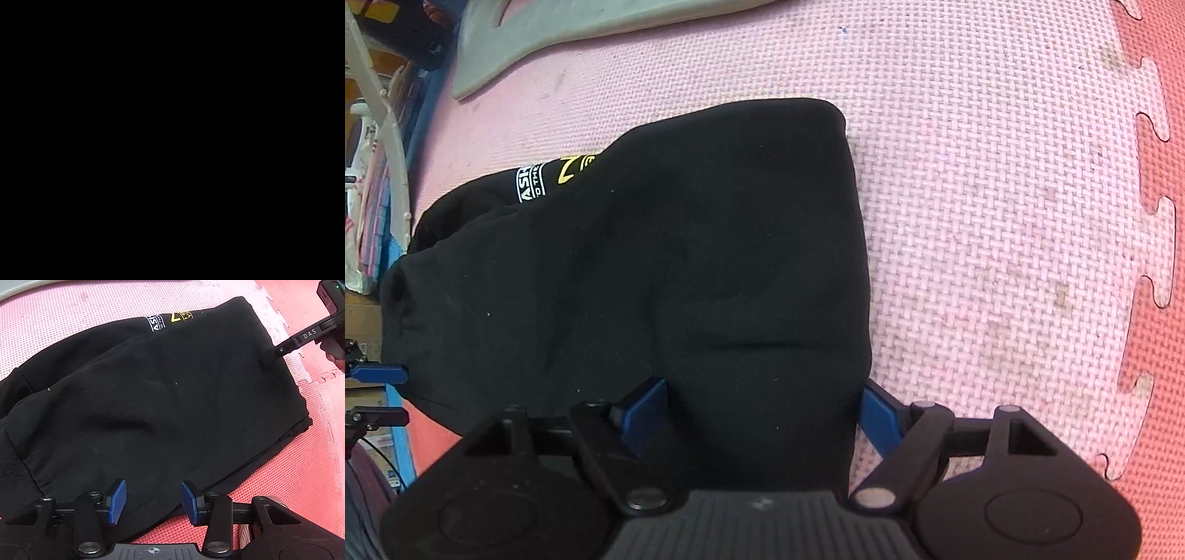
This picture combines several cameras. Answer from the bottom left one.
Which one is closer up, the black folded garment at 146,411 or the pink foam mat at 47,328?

black folded garment

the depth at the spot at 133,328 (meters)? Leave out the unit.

0.238

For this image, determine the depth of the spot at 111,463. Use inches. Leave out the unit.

7.3

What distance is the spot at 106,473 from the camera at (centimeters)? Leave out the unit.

18.0

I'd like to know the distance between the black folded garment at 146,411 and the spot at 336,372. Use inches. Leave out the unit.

22.5

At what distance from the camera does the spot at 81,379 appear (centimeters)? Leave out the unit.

18.1

